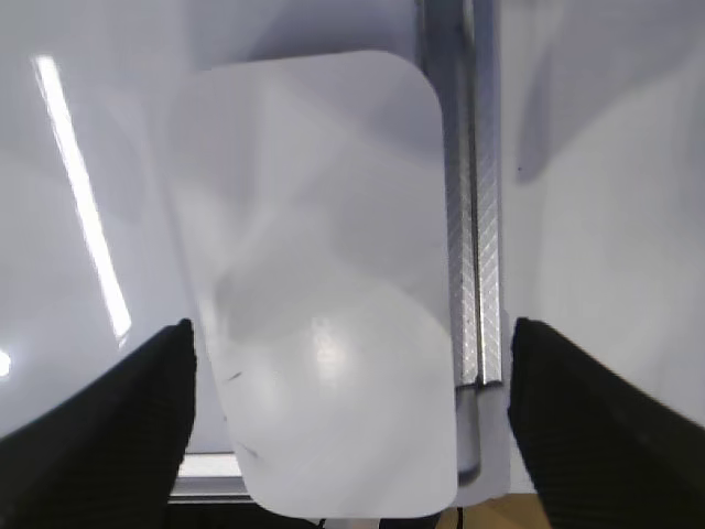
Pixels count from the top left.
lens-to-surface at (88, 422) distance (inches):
3.0
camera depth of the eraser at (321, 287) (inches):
5.1
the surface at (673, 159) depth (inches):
6.0
